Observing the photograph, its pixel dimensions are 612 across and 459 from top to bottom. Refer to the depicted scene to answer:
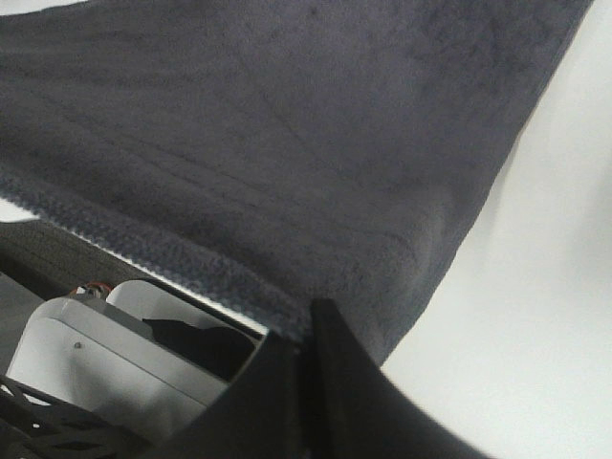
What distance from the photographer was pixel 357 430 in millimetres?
66

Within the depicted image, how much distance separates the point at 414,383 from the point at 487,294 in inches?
3.47

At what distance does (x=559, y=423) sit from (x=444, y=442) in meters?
0.348

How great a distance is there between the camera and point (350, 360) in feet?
0.290

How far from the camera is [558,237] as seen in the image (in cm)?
34.9

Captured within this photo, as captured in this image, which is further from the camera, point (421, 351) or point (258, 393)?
point (421, 351)

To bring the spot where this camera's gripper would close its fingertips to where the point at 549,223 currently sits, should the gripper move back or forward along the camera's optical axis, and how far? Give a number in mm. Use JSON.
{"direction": "forward", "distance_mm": 230}

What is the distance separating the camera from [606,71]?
346mm

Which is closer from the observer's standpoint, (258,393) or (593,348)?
(258,393)

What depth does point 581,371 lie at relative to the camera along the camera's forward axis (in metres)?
0.343

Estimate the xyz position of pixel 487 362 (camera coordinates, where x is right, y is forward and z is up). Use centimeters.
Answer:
(13.4, 35.7, -11.1)

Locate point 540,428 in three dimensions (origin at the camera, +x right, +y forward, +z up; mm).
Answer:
(169, 349, -156)

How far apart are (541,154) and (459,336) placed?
14.7 cm

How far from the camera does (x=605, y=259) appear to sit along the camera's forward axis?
0.342m

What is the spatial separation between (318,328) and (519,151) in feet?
1.008

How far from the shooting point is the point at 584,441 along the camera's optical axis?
1.122 feet

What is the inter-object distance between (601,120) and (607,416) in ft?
0.689

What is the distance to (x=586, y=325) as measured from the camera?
0.343 m

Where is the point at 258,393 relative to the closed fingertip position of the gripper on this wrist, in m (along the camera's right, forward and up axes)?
(-0.008, -0.044, 0.002)

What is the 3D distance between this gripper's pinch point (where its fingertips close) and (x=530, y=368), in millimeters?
294

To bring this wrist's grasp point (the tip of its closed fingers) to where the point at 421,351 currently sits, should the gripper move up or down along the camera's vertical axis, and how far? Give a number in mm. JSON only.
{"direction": "down", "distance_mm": 75}

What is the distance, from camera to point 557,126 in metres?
0.352

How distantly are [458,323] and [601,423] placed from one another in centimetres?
11.6

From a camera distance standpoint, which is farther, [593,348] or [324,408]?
[593,348]

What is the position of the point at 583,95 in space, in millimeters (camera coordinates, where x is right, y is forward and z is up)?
(200, 348, 85)
